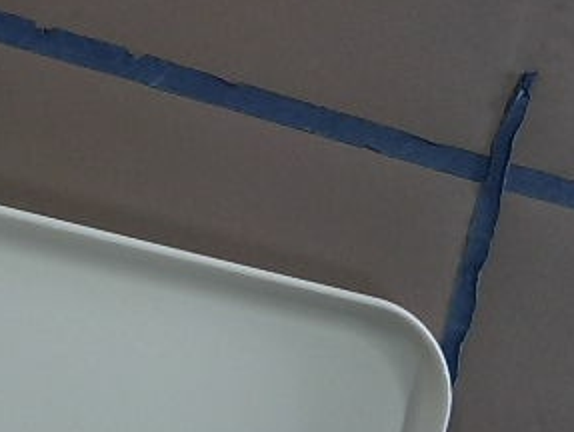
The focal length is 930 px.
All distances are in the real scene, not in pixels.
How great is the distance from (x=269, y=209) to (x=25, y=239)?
0.082m

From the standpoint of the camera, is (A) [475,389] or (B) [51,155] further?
(A) [475,389]

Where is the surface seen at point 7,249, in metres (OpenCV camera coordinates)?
(-0.090, 0.011, 0.297)

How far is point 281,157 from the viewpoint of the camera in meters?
0.319

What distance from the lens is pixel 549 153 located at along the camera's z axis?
0.342 metres

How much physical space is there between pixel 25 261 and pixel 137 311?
0.040 meters

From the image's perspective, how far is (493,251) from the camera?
0.338 metres

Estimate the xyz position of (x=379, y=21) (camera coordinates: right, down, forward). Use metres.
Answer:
(0.032, -0.068, 0.326)

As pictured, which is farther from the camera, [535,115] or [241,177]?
[535,115]

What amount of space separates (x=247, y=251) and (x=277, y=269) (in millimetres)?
12

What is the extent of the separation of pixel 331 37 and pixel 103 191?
9.5cm

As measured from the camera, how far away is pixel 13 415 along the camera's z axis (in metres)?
0.299

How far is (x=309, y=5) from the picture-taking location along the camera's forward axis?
32.0 cm

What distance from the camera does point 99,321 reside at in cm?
30.5

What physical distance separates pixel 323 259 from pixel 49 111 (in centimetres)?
10.5

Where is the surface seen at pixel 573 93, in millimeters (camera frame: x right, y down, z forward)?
(104, -45, 343)

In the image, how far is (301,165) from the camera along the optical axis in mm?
321

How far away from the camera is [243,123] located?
0.316 meters

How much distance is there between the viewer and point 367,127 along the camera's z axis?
0.325 metres

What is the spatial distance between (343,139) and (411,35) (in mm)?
45

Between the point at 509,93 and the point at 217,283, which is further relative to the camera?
the point at 509,93
